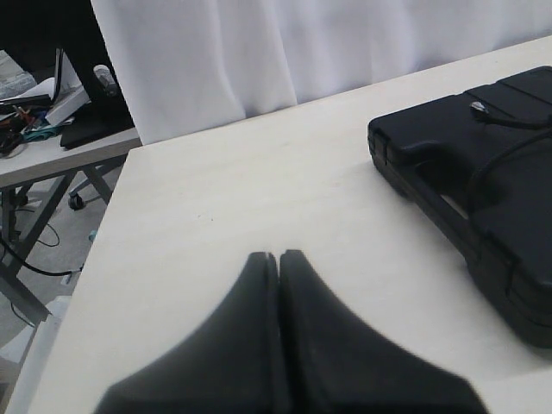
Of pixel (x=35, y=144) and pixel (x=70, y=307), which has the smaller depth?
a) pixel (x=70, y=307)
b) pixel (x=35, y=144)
a) pixel (x=70, y=307)
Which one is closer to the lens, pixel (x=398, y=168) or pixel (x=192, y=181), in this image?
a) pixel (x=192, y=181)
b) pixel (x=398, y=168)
b) pixel (x=398, y=168)
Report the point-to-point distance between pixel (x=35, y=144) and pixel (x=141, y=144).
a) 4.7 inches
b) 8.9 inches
b) 8.9 inches
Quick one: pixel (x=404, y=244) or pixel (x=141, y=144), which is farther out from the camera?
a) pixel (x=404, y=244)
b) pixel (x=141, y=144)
b) pixel (x=141, y=144)
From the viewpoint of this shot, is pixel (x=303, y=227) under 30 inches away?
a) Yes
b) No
a) Yes
